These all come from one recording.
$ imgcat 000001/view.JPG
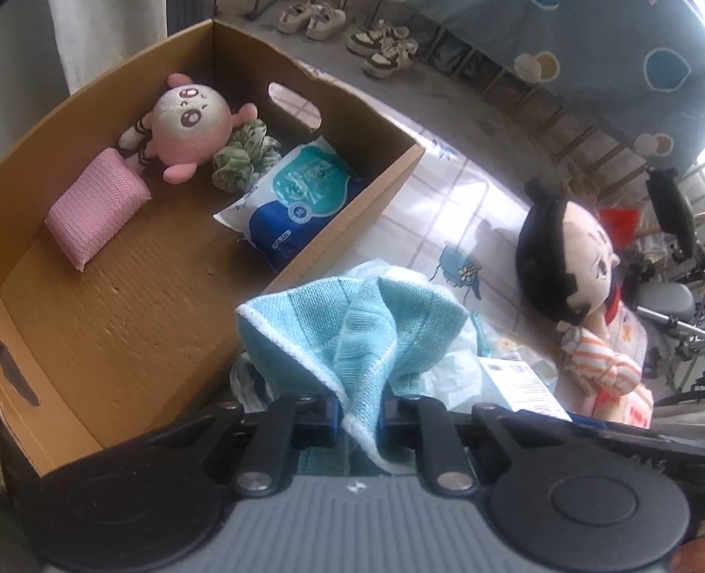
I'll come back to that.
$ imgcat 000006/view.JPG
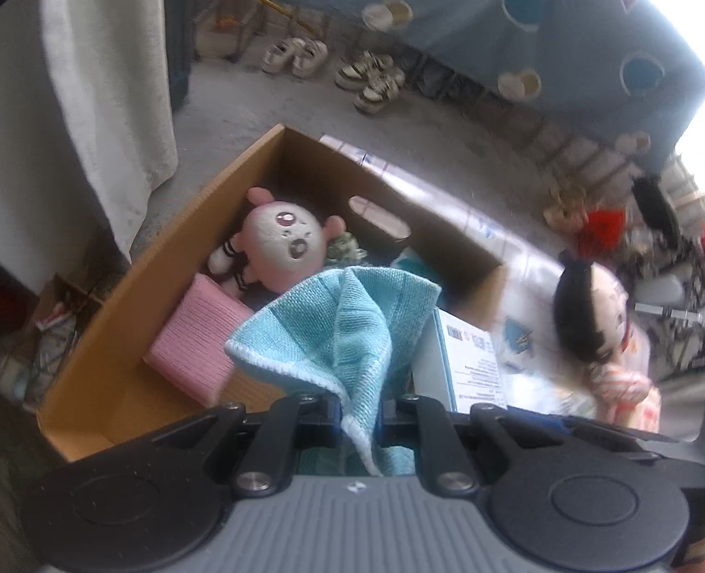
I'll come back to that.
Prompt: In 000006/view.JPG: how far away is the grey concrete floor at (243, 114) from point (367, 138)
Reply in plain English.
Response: Straight line: 43.8 cm.

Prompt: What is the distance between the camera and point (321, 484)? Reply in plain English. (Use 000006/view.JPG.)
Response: Roughly 5.9 cm.

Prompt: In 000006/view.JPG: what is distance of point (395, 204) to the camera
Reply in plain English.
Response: Maybe 35.3 cm.

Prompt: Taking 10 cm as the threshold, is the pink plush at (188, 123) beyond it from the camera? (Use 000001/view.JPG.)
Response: yes

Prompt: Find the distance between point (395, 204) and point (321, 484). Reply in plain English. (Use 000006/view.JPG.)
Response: It's about 32.3 cm.

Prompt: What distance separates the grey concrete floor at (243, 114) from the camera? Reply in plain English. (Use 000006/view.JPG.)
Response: About 100.4 cm.

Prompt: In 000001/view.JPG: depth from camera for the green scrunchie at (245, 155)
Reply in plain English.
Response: I'd say 30.5 cm.

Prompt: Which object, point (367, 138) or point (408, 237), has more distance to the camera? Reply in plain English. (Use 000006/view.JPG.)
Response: Point (367, 138).

